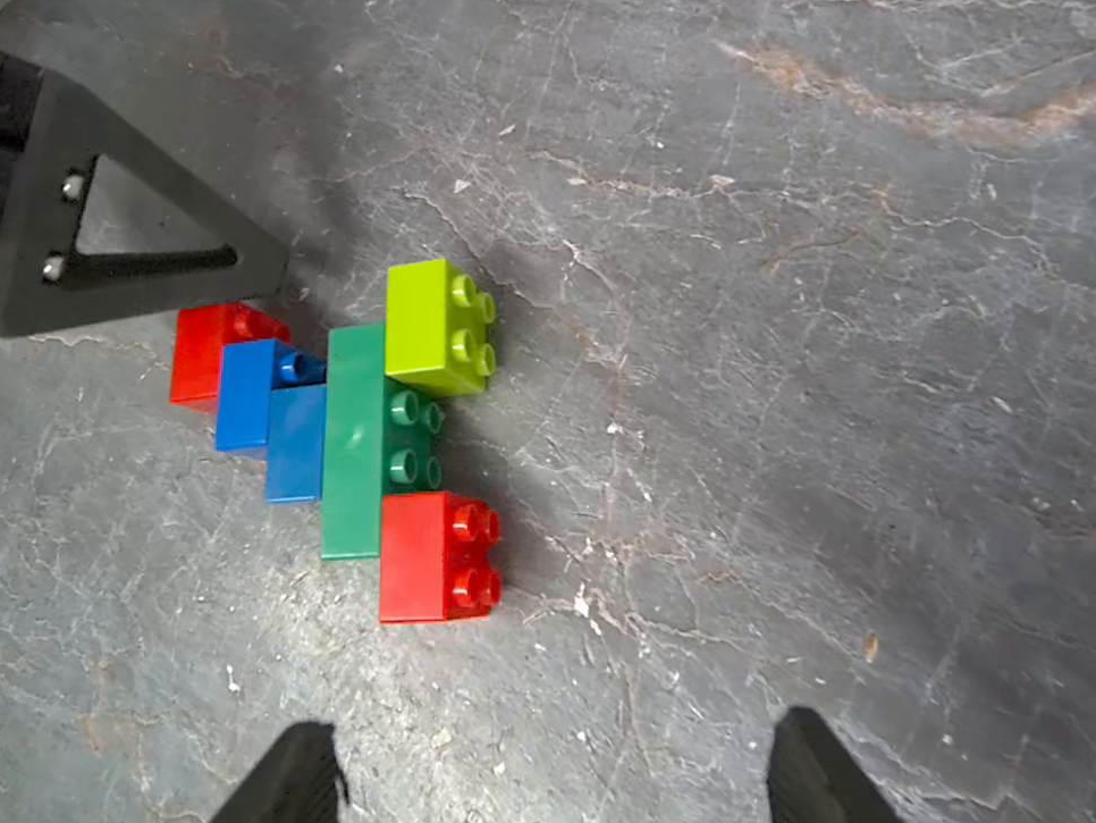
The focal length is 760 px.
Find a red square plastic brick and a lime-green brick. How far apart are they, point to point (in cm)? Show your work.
Red square plastic brick: at (437, 528), depth ≈ 20.4 cm
Lime-green brick: at (437, 301), depth ≈ 22.3 cm
Gap across the image ≈ 5.8 cm
Depth gap = 22.3 − 20.4 = 1.9 cm
Distance = √(gap across the image² + depth gap²) = √(5.8² + 1.9²) = 6.1 cm
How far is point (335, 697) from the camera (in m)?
0.23
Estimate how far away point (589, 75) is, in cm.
26.4
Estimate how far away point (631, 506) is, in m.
0.22
